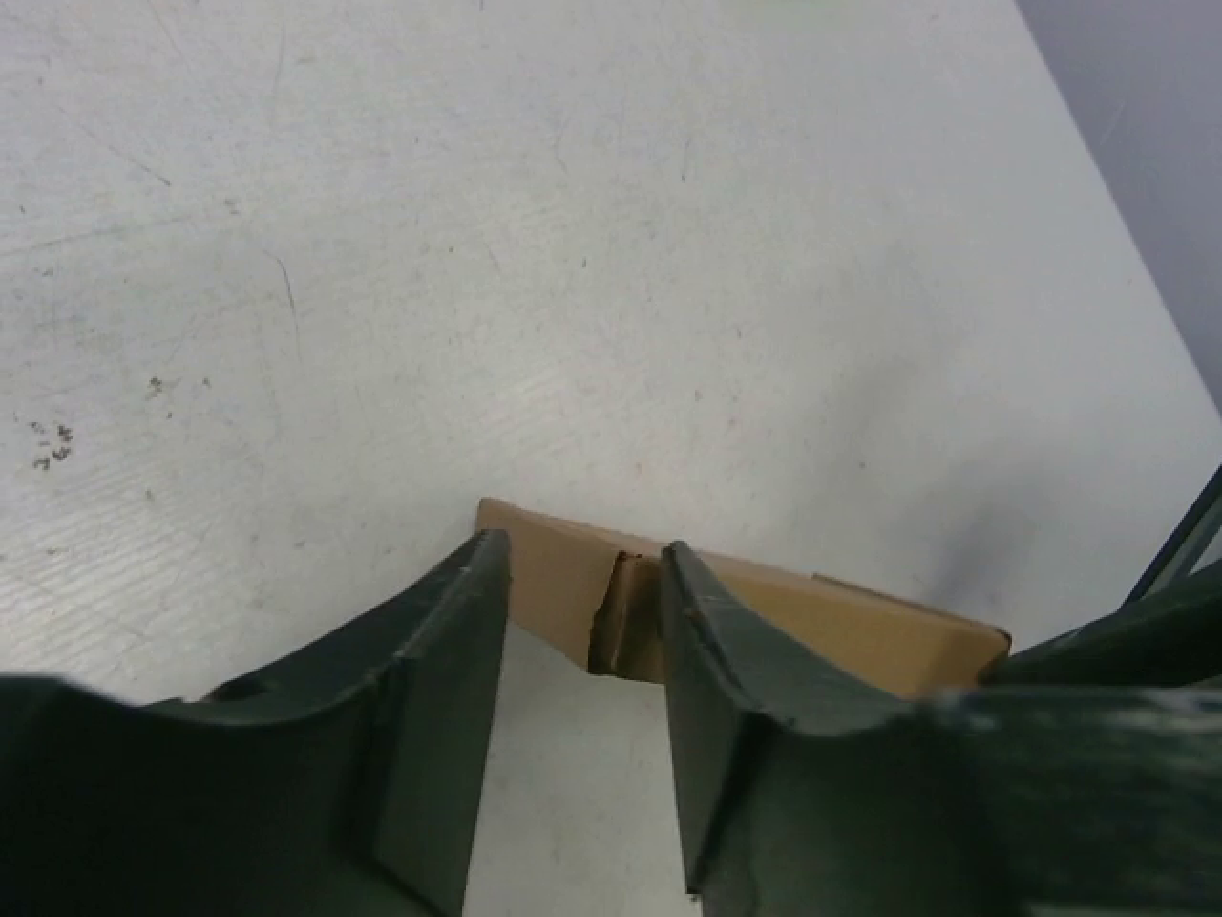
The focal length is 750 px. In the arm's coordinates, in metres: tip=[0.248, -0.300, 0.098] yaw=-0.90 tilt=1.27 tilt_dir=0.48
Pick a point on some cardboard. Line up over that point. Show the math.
Cardboard: at (583, 593)
Going straight down, the gripper lands at: (446, 605)
Error right in the image ≈ 0.005 m
Error up in the image ≈ -0.007 m
Image right, in the arm's axes = (cos(yaw), sin(yaw)) = (cos(-0.90), sin(-0.90)) = (0.622, -0.783)
Image up, in the arm's axes = (-sin(yaw), cos(yaw)) = (0.783, 0.622)
Move = error right · image right + error up · image up = 0.005 · (0.622, -0.783) + (-0.007) · (0.783, 0.622) = (-0.002, -0.008) m
Target = tip + move = (0.248, -0.300) + (-0.002, -0.008) = (0.246, -0.308) m
Distance to move = √((-0.002)² + (-0.008)²) = 0.008 m
Lined up before moving (within 0.02 m)? 0.008 < 0.02, so yes
